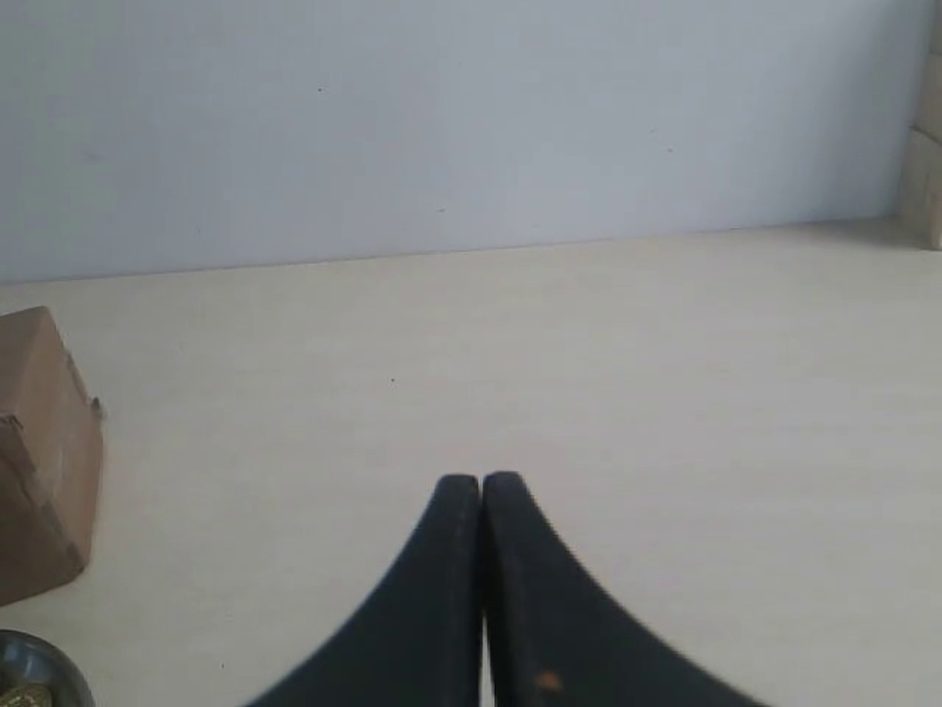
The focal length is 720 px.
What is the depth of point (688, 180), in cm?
64.4
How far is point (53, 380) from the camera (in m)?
0.40
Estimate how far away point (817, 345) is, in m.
0.50
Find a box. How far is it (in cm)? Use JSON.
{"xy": [50, 426], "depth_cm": 38.3}
